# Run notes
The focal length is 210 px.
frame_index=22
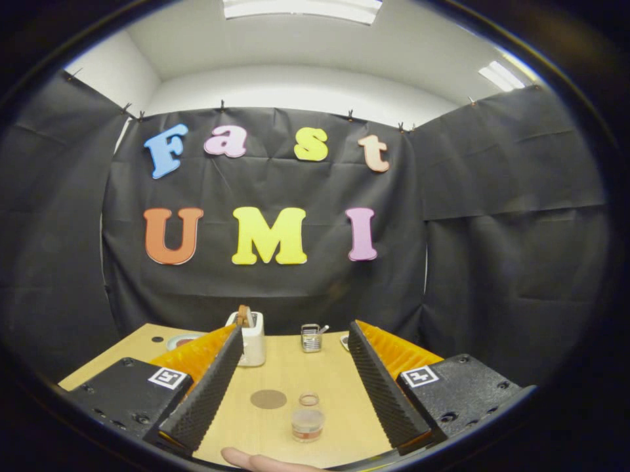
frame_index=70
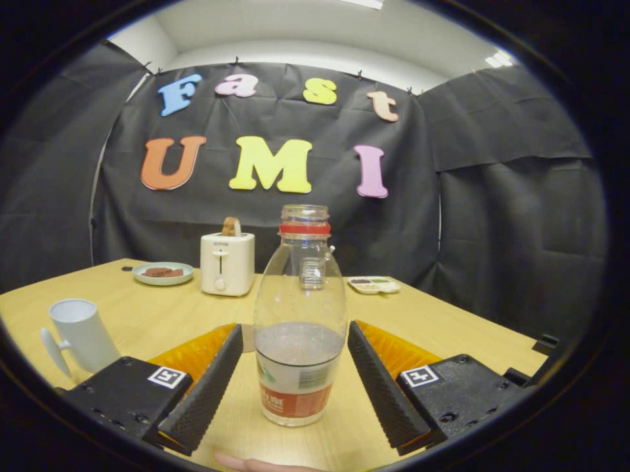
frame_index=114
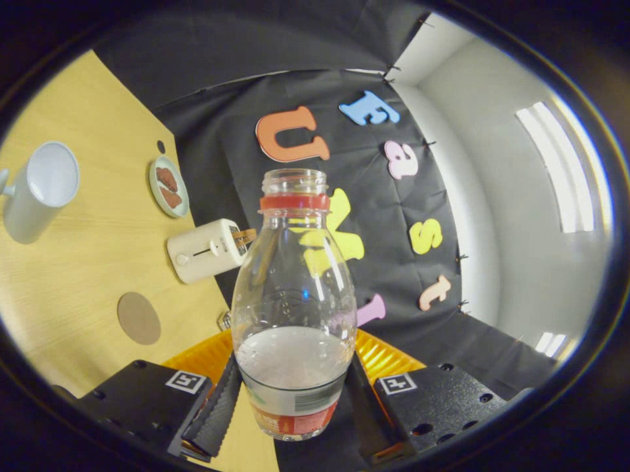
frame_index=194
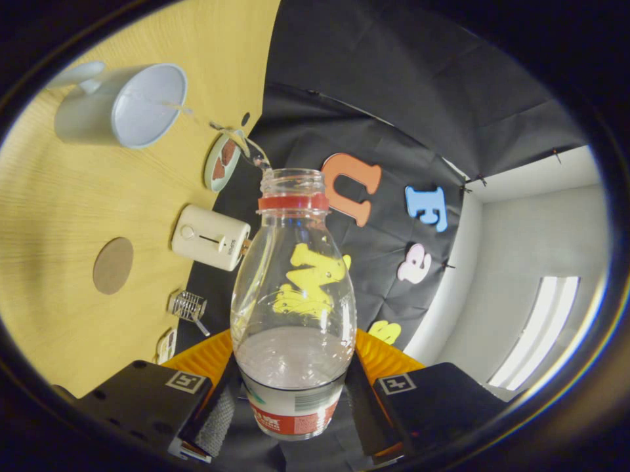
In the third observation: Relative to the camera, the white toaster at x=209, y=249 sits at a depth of 419 millimeters.
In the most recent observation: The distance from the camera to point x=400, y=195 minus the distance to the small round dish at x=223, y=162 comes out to 535 millimeters.
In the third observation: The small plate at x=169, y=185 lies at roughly 511 millimeters from the camera.
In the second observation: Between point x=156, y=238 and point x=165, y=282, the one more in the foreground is point x=165, y=282.
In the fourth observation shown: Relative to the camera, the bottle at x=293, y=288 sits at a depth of 78 millimeters.
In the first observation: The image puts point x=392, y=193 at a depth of 1156 millimeters.
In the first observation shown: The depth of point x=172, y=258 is 839 millimeters.
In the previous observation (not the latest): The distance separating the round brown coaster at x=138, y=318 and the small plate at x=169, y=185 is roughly 457 millimeters.
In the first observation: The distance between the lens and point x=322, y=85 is 1210 millimeters.
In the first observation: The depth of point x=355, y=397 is 405 millimeters.
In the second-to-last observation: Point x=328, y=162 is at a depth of 908 millimeters.
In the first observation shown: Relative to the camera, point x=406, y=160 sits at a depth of 1222 millimeters.
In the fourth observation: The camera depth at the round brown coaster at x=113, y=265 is 200 millimeters.
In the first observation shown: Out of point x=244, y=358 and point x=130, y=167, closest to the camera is point x=244, y=358.
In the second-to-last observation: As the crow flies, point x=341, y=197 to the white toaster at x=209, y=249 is 657 millimeters.
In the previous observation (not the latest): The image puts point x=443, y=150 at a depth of 1224 millimeters.
